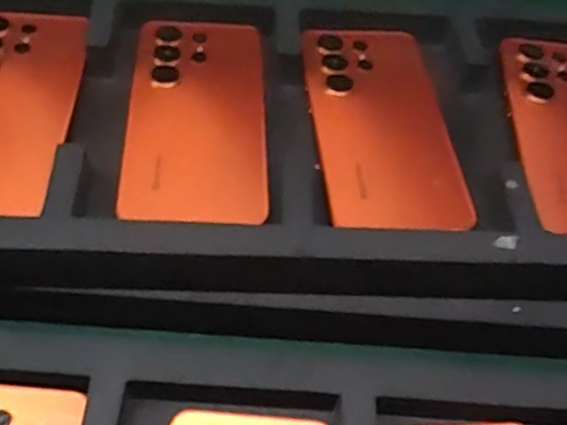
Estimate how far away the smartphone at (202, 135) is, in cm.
35.9
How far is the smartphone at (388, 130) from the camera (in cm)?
36.4
